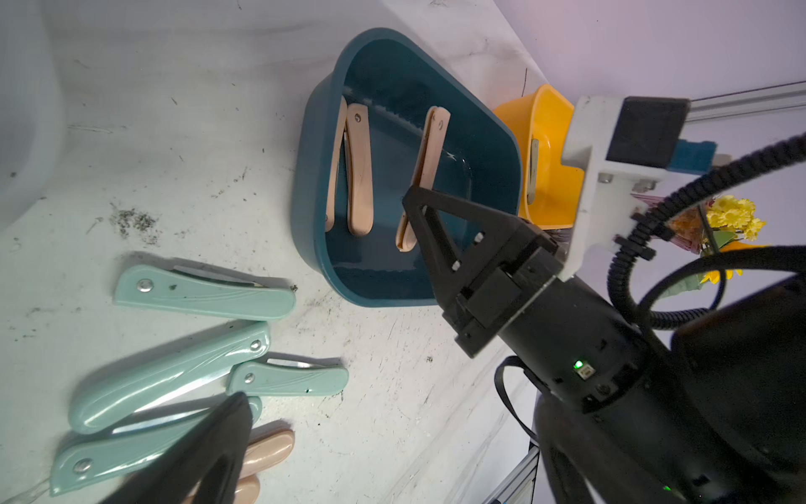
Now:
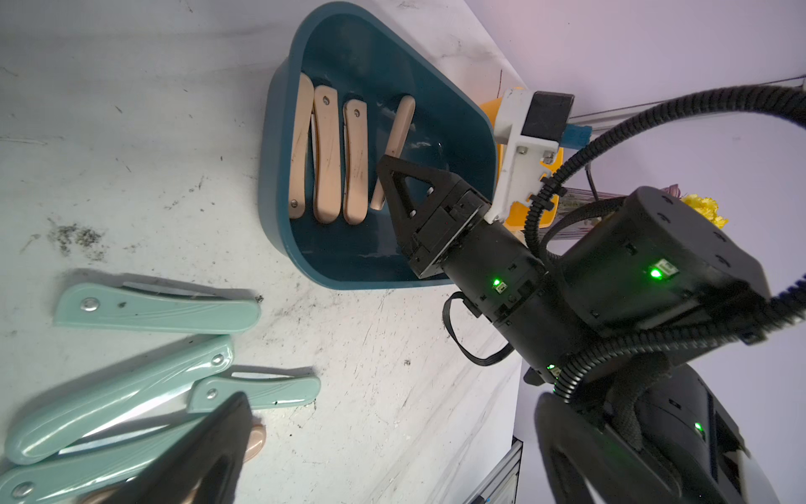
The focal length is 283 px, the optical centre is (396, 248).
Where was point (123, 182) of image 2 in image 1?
[176, 170]
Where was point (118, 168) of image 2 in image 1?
[172, 157]
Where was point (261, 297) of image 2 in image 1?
[295, 287]
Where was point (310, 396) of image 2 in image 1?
[338, 386]
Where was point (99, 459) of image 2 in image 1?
[149, 434]
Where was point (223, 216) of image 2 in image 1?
[263, 206]
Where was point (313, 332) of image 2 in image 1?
[342, 323]
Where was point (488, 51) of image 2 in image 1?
[514, 50]
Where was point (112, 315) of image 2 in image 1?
[164, 296]
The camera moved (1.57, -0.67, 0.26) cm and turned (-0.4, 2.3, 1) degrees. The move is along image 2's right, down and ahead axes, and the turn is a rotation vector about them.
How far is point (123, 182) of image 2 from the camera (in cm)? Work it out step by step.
Same point in image 1: (176, 170)
Lens distortion: small
With the camera's turn undone = (176, 170) rotated by (0.4, -2.3, -1) degrees = (155, 169)
Disparity in x = 155 − 123 = 32 px
Pixels from centre = 155 − 396 = -241 px
Depth = (focal length × move right − pixels from centre × move ahead) ÷ disparity = (283 × 1.57 − (-241) × 0.26) ÷ 32 = (444.31 − (-62.66)) ÷ 32 = 506.97 ÷ 32 = 15.8 cm
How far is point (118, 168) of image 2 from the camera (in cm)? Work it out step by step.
Same point in image 1: (172, 157)
Lens distortion: small
With the camera's turn undone = (172, 157) rotated by (0.4, -2.3, -1) degrees = (151, 156)
Disparity in x = 151 − 118 = 33 px
Pixels from centre = 151 − 396 = -245 px
Depth = (focal length × move right − pixels from centre × move ahead) ÷ disparity = (283 × 1.57 − (-245) × 0.26) ÷ 33 = (444.31 − (-63.7)) ÷ 33 = 508.01 ÷ 33 = 15.4 cm
